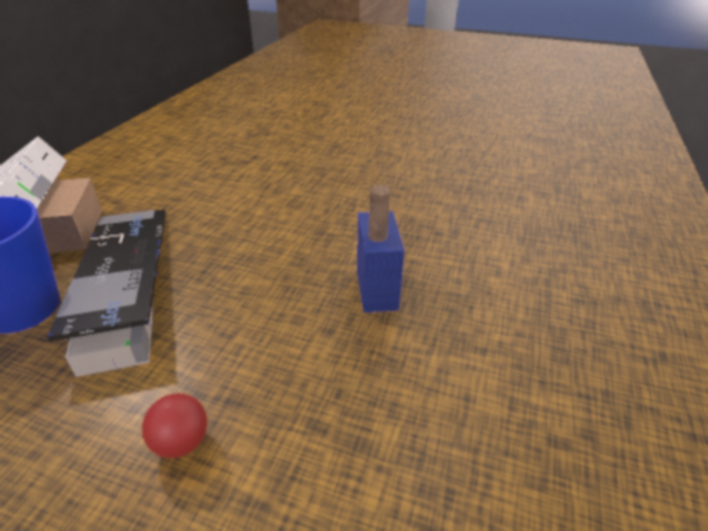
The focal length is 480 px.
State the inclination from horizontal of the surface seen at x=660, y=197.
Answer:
0°
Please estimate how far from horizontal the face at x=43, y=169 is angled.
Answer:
58°
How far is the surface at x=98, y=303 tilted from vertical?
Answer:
81°
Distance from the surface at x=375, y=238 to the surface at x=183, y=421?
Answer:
208 mm
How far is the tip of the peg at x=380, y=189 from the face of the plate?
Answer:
47 mm
